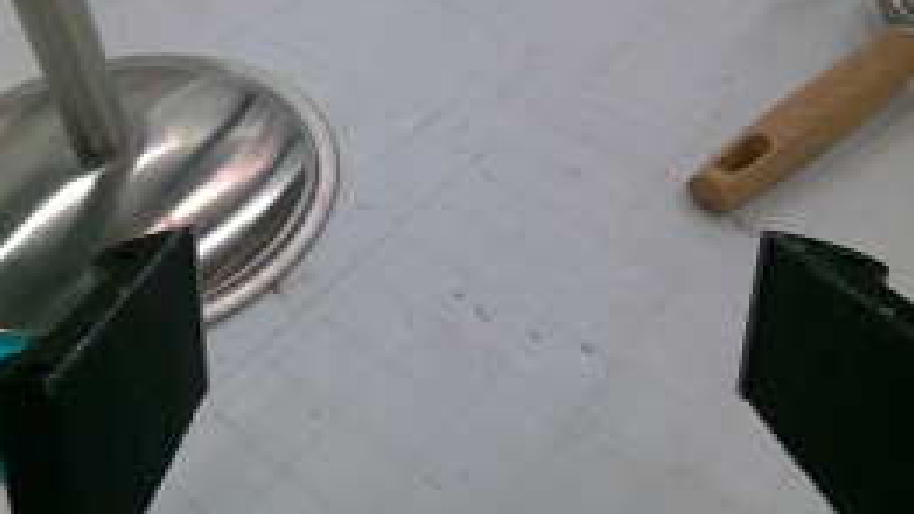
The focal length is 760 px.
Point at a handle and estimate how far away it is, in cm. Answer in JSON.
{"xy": [814, 120], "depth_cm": 25.2}
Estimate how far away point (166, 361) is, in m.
0.092
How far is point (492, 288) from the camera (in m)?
0.225
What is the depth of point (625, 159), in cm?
26.5
